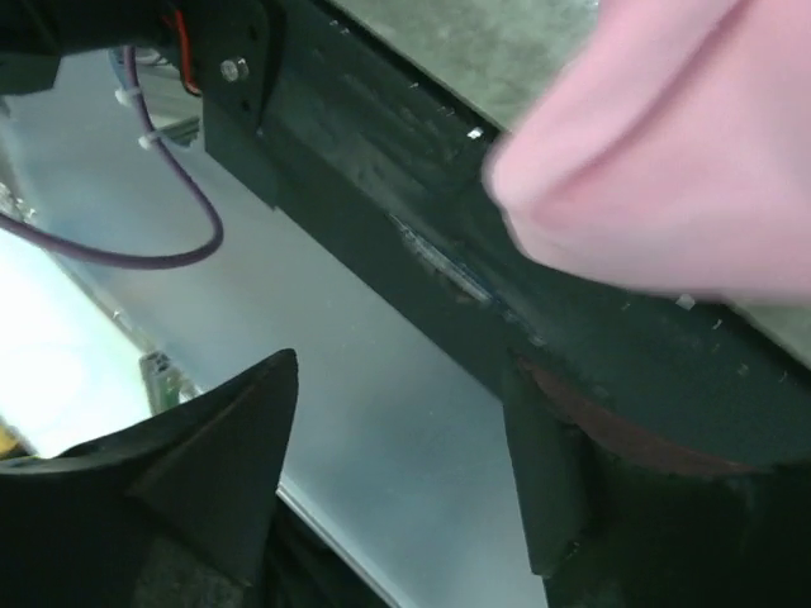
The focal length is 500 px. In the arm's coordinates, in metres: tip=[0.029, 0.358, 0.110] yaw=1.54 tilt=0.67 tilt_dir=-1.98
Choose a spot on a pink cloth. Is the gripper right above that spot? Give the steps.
Pink cloth: pixel (654, 174)
Where the gripper would land: (522, 252)
Gap right in the image: about 0.039 m
Gap up in the image: about 0.038 m
Image right, in the arm's axes = (cos(yaw), sin(yaw)) = (cos(1.54), sin(1.54)) = (0.031, 1.000)
Image up, in the arm's axes = (-sin(yaw), cos(yaw)) = (-1.000, 0.031)
Move = gap right * image right + gap up * image up = 0.039 * (0.031, 1.000) + 0.038 * (-1.000, 0.031) = (-0.037, 0.040) m
Goal = tip + move = (0.029, 0.358) + (-0.037, 0.040) = (-0.008, 0.398) m
Distance to move = sqrt((-0.037)^2 + 0.040^2) = 0.054 m
Lined up (within 0.02 m)? 0.054 >= 0.02, so no
